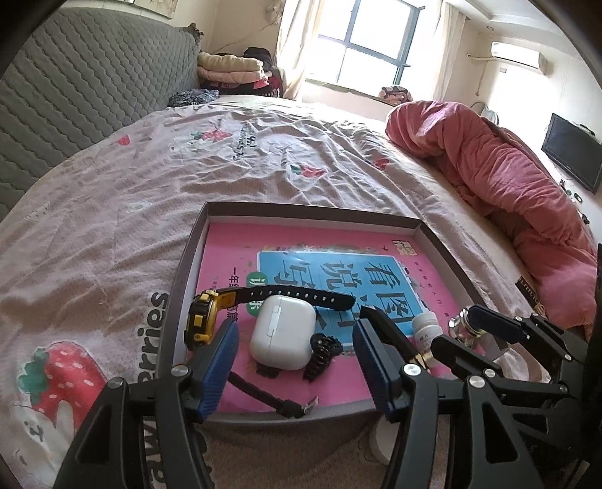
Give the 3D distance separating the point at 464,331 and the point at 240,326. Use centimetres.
approx. 21.4 centimetres
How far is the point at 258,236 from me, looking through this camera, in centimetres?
approx. 26.5 centimetres
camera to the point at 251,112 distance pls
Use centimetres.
approx. 74.0 centimetres
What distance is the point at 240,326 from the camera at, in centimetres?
approx. 17.4 centimetres
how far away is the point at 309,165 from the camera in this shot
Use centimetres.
approx. 46.3 centimetres
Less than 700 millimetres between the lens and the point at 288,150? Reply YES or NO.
YES
